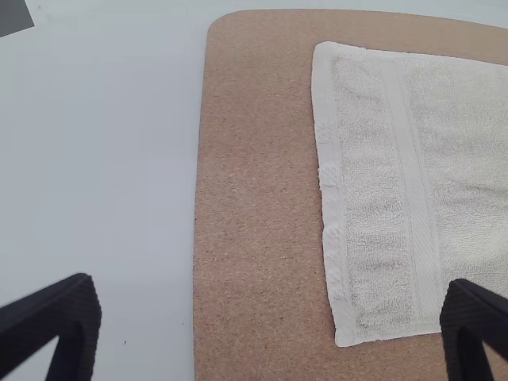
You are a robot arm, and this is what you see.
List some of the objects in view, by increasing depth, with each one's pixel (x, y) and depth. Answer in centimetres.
brown cork mat: [262, 310], 28.7 cm
white towel: [413, 148], 34.8 cm

